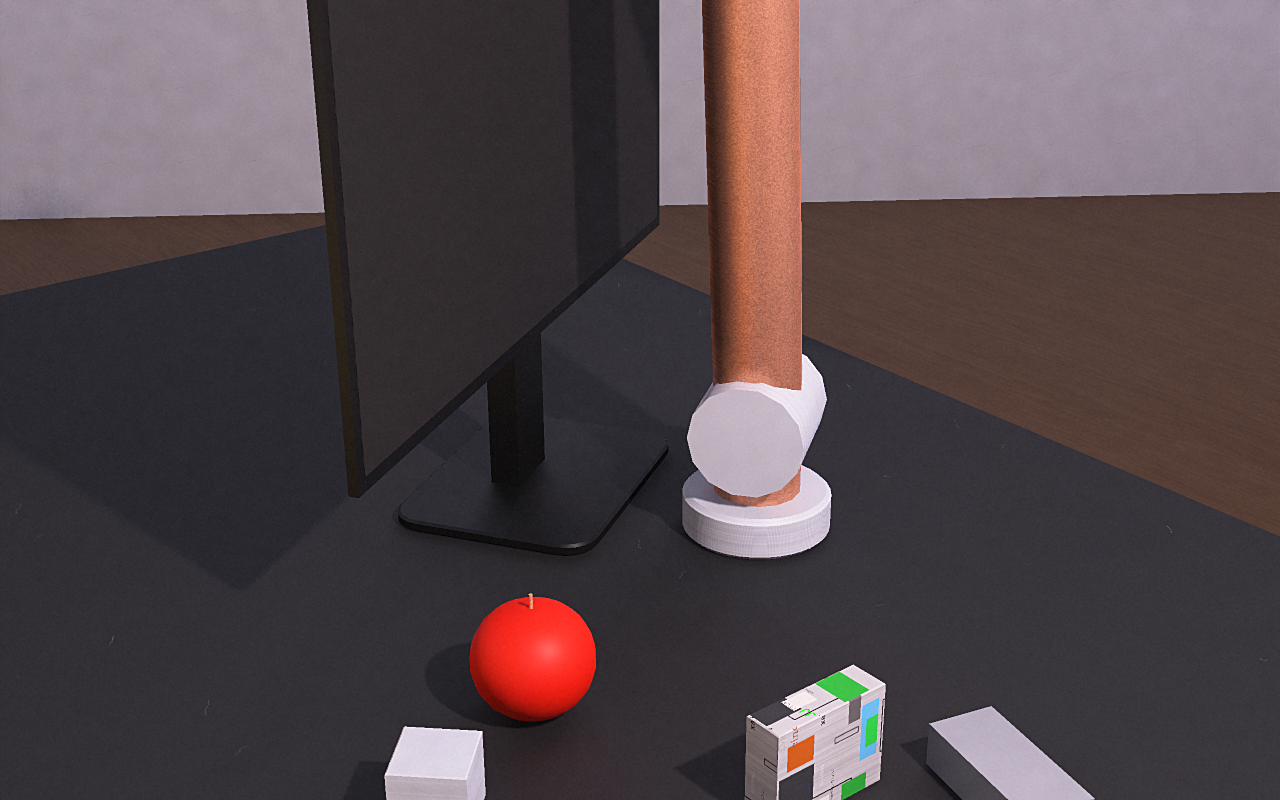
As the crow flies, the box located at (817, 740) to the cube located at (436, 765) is 22.2 cm.
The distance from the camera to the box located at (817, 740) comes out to 98.5 cm.
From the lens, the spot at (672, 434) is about 150.1 cm away.
